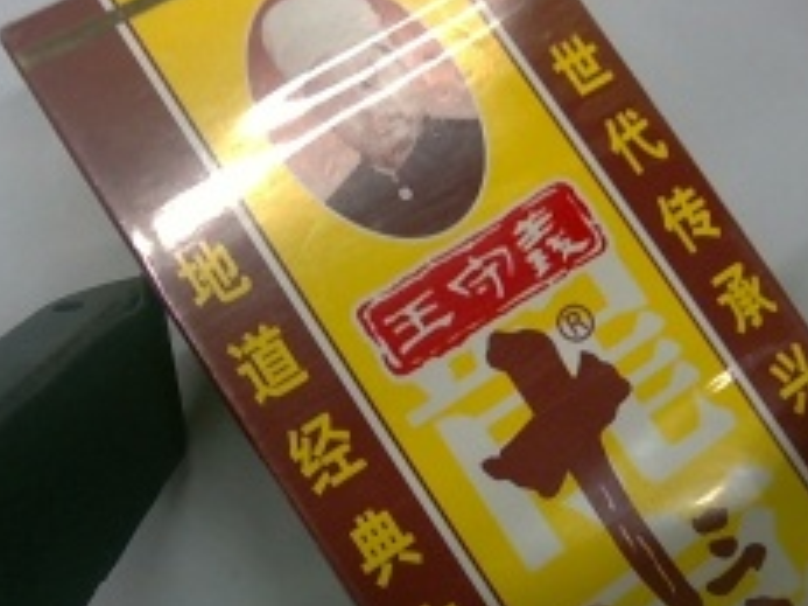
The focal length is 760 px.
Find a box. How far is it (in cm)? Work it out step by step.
Location: (578, 453)
Opposite edges: (301, 509), (728, 216)
Span in the image = sqrt((728 - 301)^2 + (509 - 216)^2) = 518 px
True span ≈ 5.7 cm
Depth = focal length * true span / span in the image = 760 * 5.7 / 518 = 8.4 cm
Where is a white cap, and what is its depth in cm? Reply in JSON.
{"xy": [320, 22], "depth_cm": 8.5}
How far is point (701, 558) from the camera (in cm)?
8.0
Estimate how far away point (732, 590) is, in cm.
8.0
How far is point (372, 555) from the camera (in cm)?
7.5
